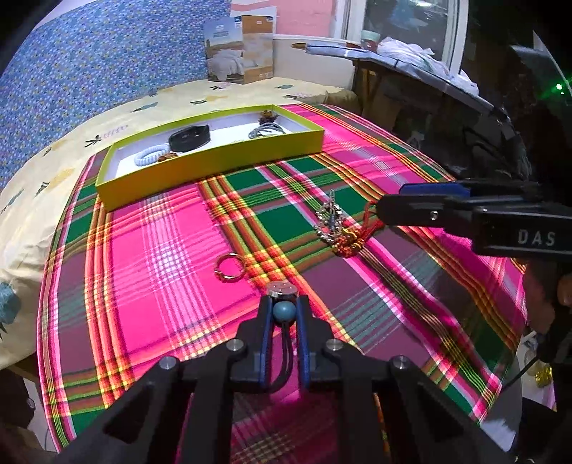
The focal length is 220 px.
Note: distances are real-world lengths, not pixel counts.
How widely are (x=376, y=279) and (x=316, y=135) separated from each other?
19.5cm

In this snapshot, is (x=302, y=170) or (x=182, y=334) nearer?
(x=182, y=334)

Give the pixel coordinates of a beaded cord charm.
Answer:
[285, 309]

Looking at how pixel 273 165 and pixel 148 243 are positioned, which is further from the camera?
pixel 273 165

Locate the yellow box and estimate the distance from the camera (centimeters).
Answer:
(214, 167), 21.6 centimeters

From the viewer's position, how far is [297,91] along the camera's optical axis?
95.4 centimetres

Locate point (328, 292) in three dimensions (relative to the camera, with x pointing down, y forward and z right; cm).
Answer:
(3.1, 14.1, 3.0)

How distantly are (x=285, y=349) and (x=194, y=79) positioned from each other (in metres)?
1.755

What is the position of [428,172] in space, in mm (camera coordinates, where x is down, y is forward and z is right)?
(-119, 286, 237)

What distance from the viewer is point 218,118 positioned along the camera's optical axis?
30.6cm

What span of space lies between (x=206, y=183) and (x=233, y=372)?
0.192m

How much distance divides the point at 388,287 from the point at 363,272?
22mm

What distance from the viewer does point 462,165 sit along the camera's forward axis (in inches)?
20.25

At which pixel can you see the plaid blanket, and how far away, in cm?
[150,271], 13.9 cm

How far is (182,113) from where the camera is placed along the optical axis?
2.139ft

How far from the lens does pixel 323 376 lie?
65mm

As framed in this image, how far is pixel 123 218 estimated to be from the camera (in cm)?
17.2

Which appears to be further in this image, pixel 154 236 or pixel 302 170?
pixel 302 170

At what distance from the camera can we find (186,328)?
116 millimetres

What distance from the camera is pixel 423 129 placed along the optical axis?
39.76 inches
